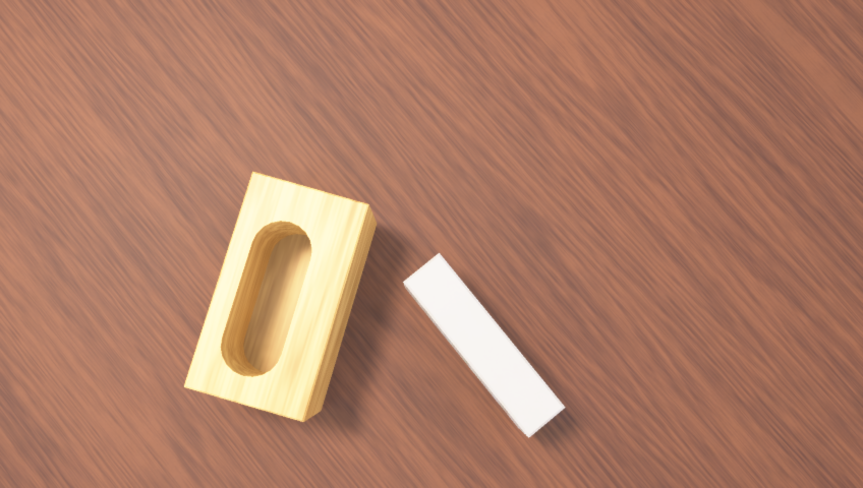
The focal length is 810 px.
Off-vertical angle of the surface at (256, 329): 90°
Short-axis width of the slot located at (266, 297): 2.0 centimeters
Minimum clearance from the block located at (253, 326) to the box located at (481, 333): 1.7 centimeters
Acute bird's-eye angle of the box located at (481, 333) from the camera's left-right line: 51°
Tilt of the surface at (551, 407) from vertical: 89°
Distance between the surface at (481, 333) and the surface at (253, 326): 8.3 centimeters
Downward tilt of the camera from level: 83°
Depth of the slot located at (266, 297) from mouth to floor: 3.2 centimeters
